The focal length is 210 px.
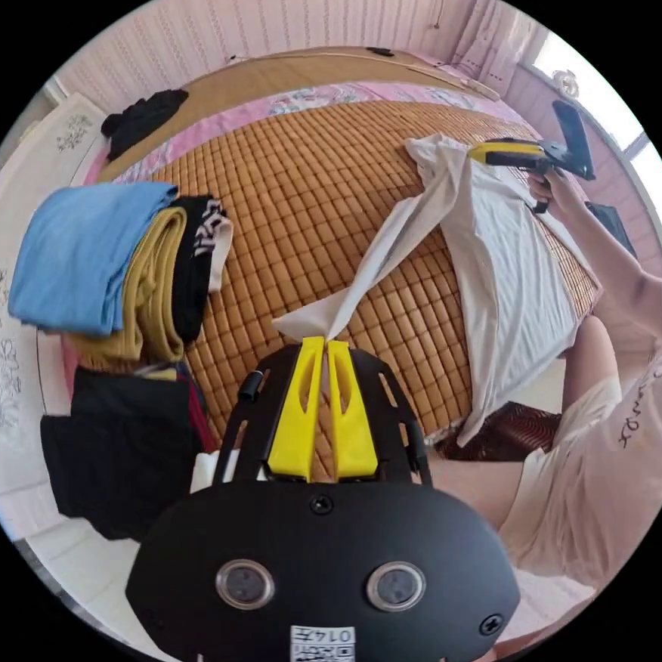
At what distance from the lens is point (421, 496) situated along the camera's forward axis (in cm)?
4.5

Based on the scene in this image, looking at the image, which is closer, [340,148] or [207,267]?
[207,267]

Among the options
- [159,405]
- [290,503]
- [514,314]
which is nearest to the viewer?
[290,503]

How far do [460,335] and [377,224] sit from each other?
9.35 inches

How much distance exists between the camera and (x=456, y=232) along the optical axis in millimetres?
341

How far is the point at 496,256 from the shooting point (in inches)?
13.29

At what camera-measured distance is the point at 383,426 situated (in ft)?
0.24

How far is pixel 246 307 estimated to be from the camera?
1.055 feet

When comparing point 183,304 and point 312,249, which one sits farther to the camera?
point 312,249

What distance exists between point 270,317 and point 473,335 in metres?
0.34

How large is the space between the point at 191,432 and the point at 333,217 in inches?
15.49

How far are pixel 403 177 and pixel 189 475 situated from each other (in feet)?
2.05

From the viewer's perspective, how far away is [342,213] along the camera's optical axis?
347mm

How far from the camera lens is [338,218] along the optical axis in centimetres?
34.5

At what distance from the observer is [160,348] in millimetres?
244

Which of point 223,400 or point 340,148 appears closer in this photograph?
point 223,400

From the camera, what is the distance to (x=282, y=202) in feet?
1.15

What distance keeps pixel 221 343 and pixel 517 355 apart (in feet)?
1.74

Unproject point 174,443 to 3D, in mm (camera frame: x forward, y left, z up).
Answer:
(197, 193, -138)

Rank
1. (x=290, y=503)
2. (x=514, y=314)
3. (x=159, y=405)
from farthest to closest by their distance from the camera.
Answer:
(x=514, y=314), (x=159, y=405), (x=290, y=503)

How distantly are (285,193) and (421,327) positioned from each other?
1.136 feet

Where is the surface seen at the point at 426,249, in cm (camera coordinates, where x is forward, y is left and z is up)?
(33.8, -16.7, 14.3)

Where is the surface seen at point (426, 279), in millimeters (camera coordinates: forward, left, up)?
(330, -159, 86)
